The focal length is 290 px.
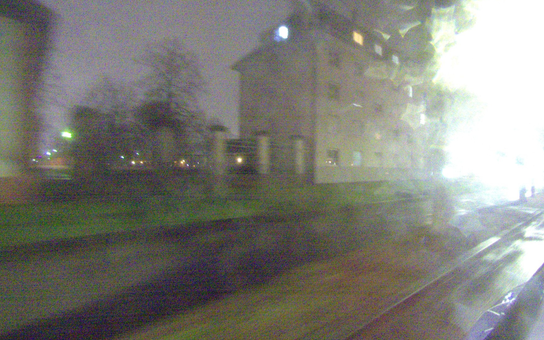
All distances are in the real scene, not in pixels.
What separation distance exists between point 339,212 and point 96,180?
34.6ft

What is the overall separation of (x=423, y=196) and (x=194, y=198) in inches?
423

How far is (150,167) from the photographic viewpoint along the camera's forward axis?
14465 mm

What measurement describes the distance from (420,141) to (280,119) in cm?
2008

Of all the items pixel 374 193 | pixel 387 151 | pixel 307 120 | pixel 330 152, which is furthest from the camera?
pixel 387 151

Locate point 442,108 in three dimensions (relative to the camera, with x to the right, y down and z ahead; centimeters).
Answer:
(358, -125, 611)

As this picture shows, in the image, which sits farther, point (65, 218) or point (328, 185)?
point (328, 185)

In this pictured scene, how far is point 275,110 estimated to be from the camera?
26.3m

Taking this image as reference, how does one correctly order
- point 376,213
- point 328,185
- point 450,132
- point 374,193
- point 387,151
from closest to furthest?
point 450,132 < point 376,213 < point 374,193 < point 328,185 < point 387,151

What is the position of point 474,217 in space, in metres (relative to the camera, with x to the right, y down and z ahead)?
(5.86, 1.33, 8.46)

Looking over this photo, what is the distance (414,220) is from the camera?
317 inches

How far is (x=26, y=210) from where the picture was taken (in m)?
7.77

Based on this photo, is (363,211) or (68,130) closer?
(363,211)

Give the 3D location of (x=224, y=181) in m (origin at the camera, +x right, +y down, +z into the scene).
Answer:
(-2.78, 0.68, 16.98)

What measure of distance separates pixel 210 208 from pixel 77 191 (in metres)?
7.02

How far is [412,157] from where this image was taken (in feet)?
113

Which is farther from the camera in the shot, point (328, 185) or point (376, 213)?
point (328, 185)

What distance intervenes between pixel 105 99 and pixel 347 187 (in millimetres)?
27489

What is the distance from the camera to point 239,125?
99.8 feet

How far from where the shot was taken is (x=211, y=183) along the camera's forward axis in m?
16.4

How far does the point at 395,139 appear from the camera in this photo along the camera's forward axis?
31733mm

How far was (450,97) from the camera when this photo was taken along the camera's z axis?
6.05 m

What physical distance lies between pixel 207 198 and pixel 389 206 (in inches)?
271
